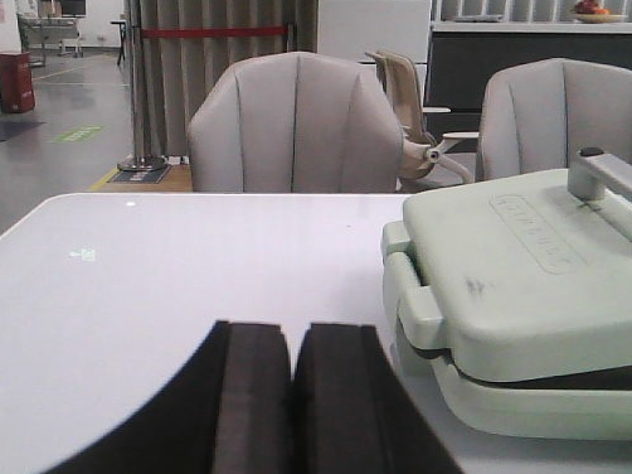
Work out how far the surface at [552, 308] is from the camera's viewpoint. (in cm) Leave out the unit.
36.6

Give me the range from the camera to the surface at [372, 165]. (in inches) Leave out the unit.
55.9

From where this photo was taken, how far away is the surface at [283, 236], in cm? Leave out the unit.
76.3

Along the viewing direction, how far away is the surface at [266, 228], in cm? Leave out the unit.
78.6

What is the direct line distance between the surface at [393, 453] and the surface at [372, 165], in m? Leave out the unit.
1.357

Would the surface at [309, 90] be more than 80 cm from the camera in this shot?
Yes.

